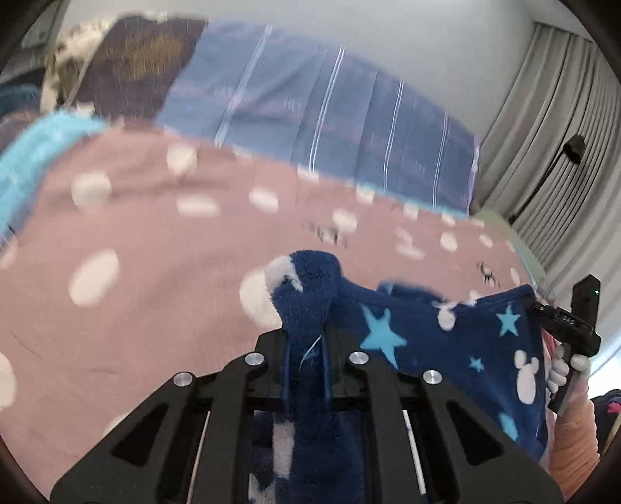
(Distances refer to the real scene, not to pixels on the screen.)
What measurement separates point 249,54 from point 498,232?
126.8 centimetres

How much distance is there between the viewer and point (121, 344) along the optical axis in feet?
0.465

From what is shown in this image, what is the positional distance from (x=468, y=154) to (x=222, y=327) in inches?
55.98

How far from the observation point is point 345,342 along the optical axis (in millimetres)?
90

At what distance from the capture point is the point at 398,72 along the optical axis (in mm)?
837

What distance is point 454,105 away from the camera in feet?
3.219

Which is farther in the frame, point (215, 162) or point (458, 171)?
point (458, 171)

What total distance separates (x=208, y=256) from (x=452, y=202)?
1185mm

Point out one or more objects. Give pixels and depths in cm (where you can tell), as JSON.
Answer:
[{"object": "small navy fleece garment", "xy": [446, 333]}, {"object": "pink bedspread", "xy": [155, 291], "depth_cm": 19.3}, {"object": "turquoise cloth", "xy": [35, 155]}, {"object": "brown cushion", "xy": [136, 62]}, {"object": "blue striped pillow", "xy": [318, 116], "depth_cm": 75.6}]

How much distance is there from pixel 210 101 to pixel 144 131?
348 millimetres

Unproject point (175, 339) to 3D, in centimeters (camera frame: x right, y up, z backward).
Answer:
(-11.0, -7.3, -16.8)

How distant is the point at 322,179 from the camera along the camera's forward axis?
26.19 inches

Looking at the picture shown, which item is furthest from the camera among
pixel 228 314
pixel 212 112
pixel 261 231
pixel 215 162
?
pixel 212 112

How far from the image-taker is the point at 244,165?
0.541 metres

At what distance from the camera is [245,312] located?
21.6cm

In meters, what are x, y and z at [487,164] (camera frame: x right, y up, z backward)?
(1.230, 0.600, -1.202)

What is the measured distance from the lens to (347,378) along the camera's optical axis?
7.1cm

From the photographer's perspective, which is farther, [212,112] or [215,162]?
[212,112]
